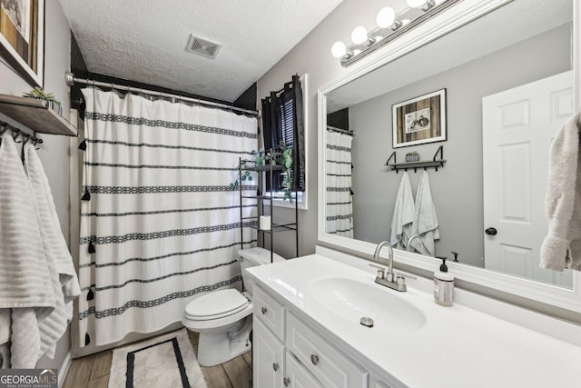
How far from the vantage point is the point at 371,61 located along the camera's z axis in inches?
48.4

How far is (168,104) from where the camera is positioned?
1911 millimetres

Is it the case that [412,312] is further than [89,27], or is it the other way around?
[89,27]

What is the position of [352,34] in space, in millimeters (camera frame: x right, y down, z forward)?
(339, -871, 1259)

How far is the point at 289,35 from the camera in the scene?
1.72 meters

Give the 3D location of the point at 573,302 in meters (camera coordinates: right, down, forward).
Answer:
(0.81, 0.31, 0.67)

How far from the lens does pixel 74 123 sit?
5.50ft

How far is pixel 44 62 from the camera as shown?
1.20m

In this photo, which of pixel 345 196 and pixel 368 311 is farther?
pixel 345 196

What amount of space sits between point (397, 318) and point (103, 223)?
194cm

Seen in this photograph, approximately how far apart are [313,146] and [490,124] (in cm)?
99

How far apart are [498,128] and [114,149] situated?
7.41ft

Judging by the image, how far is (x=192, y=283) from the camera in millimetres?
2002

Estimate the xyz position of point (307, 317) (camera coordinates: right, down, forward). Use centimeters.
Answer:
(6, 43, 81)

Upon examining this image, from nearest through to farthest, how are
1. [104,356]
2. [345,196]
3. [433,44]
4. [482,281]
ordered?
[482,281]
[433,44]
[345,196]
[104,356]

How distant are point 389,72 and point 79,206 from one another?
7.26 feet

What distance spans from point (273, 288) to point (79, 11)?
206 cm

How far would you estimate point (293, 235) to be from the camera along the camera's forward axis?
73.4 inches

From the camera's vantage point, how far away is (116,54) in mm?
1888

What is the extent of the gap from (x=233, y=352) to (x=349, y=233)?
125cm

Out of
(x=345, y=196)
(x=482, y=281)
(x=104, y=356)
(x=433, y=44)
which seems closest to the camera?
(x=482, y=281)

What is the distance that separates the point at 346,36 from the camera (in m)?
1.40

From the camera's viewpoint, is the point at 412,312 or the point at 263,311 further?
the point at 263,311
